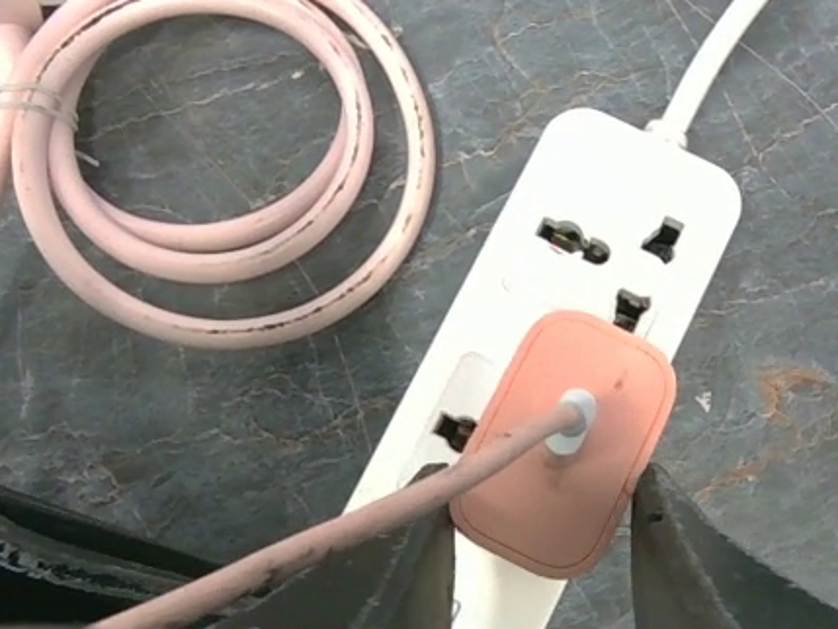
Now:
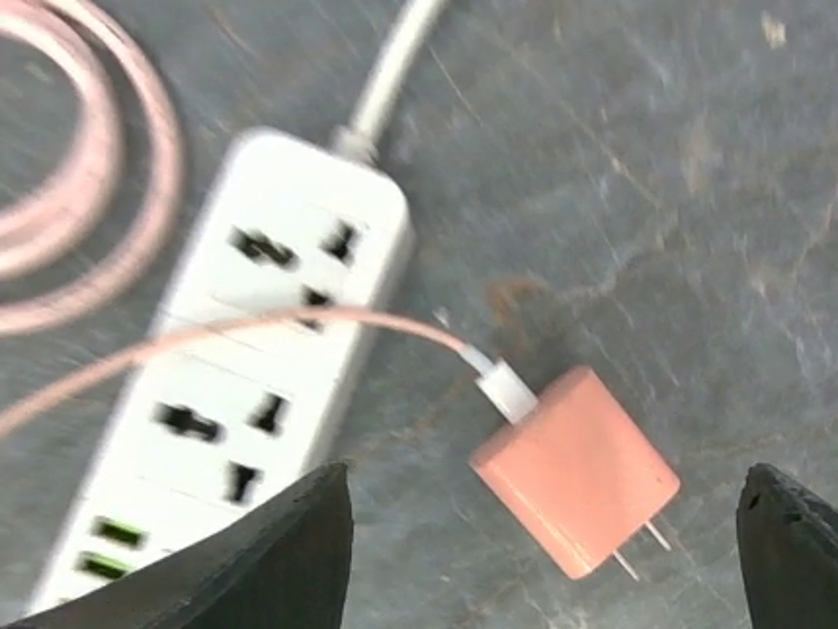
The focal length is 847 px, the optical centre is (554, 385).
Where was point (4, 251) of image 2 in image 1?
[231, 256]
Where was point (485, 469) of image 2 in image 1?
hidden
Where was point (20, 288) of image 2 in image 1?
[236, 301]
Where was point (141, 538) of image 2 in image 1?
hidden
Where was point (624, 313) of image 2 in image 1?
out of view
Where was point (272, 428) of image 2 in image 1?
hidden
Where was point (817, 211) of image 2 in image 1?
out of view
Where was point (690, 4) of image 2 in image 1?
out of view
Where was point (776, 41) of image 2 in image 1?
out of view
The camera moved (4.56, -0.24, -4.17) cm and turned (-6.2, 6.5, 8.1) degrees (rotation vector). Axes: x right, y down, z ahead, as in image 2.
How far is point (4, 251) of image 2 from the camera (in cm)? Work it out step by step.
Match in image 1: (231, 256)
Lens distortion: small
Corrected for the turn = (231, 256) rotated by (6.2, -6.5, -8.1) degrees = (84, 209)
Parallax in x = 84 - 4 = 80 px
Pixels from centre = 84 - 554 = -470 px
Depth = (focal length * move right - pixels from centre * move ahead) / parallax = (847 * 4.56 - (-470) * (-4.17)) / 80 = (3862.32 - 1959.9) / 80 = 1902.42 / 80 = 23.8 cm
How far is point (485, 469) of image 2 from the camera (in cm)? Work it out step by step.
Match in image 1: hidden, so can't triangulate
Estimated depth ≈ 22.6 cm
